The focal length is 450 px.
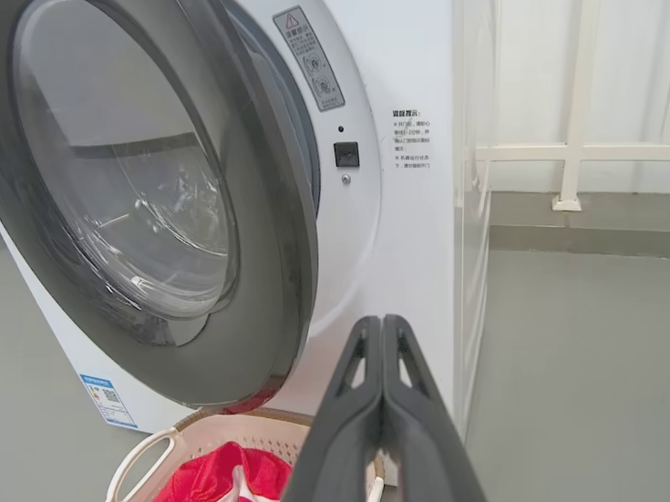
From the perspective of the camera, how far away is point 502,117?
3.510 ft

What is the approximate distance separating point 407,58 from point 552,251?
0.865m

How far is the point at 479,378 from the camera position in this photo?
2.364ft

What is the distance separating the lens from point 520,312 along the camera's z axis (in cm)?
86.2

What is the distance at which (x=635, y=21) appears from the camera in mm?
919

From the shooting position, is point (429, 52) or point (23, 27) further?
point (23, 27)

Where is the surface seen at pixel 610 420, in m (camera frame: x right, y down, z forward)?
(0.396, 0.245, 0.609)

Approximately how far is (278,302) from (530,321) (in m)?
0.674

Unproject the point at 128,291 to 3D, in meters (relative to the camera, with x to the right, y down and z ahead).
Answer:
(-0.234, 0.047, 0.517)

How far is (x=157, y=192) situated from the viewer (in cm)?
50.4

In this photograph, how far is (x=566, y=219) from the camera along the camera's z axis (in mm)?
1028

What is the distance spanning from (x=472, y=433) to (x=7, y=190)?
0.660m

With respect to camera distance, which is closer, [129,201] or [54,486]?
[129,201]

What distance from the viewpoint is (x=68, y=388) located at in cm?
85.7

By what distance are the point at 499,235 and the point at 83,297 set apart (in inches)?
33.89

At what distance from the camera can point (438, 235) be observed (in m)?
0.370

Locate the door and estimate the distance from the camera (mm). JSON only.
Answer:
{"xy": [275, 292], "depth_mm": 313}
